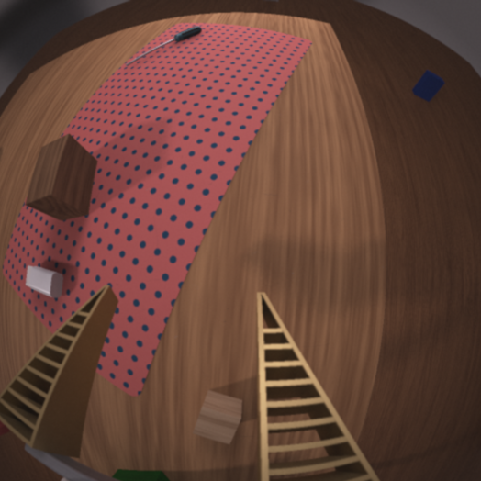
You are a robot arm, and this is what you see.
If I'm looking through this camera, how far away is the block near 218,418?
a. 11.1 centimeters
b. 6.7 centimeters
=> a.
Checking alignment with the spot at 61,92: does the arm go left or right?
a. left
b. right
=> a.
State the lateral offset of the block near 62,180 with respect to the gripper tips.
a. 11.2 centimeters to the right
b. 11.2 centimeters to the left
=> b.
